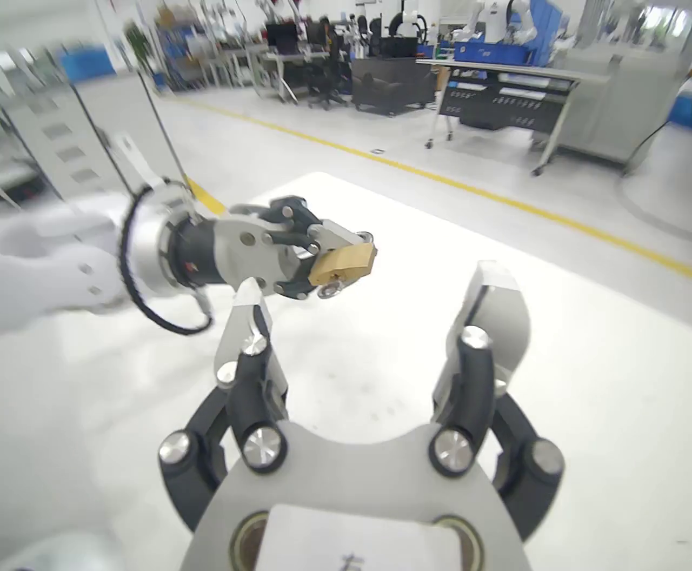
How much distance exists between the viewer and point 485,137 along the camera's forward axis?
9.667 ft

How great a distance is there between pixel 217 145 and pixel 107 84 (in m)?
1.899

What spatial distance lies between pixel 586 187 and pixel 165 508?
2.869 meters

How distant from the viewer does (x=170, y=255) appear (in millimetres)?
200

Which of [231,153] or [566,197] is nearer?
[566,197]

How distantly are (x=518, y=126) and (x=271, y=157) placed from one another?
244.9 centimetres

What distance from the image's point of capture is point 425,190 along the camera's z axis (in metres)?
2.082

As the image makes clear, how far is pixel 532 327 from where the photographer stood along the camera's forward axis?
0.321 metres

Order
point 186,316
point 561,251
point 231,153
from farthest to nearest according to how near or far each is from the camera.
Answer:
1. point 231,153
2. point 561,251
3. point 186,316

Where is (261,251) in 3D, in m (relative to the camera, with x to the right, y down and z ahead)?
(-0.060, -0.013, 0.189)

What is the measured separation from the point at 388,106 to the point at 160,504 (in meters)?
4.741

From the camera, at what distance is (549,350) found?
0.973ft

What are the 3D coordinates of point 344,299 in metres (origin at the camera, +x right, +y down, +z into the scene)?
(0.000, 0.044, 0.375)

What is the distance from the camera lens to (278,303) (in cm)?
37.5

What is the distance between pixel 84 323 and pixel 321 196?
0.484m

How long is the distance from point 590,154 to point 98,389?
375.1 centimetres

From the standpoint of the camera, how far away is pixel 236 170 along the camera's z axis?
2.646 meters

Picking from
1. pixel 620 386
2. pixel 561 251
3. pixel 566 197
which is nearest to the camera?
pixel 620 386

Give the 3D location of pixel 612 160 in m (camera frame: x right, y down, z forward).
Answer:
(2.594, -1.035, 2.304)

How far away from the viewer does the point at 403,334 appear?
0.326m

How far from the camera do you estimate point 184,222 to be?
0.211m

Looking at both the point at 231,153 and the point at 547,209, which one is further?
the point at 231,153

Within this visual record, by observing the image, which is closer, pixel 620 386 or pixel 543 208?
pixel 620 386
